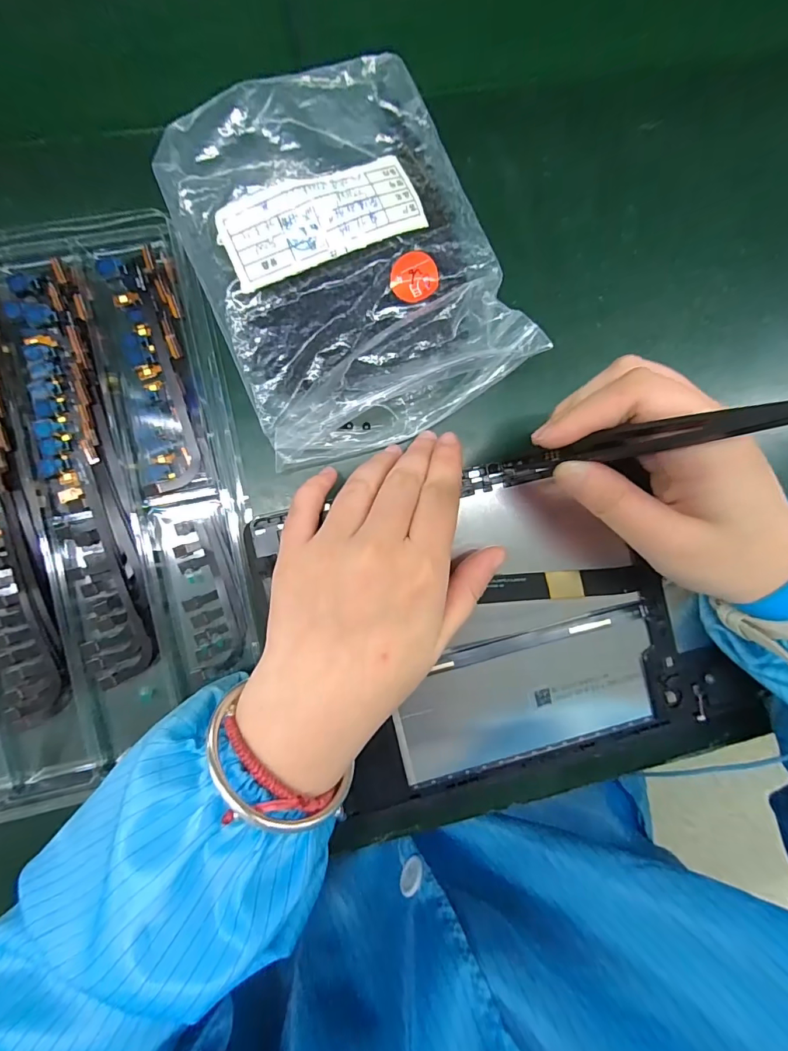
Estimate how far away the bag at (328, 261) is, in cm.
21.1
